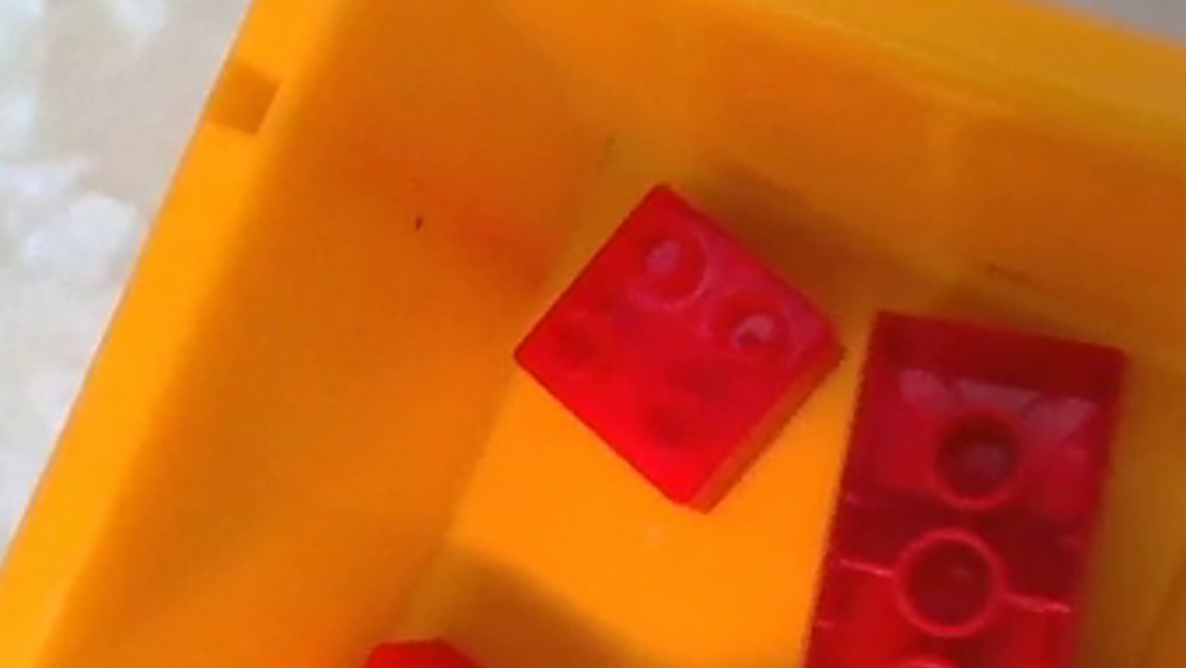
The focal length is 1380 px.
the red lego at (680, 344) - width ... 1.3 inches.
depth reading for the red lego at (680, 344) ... 7.1 inches.
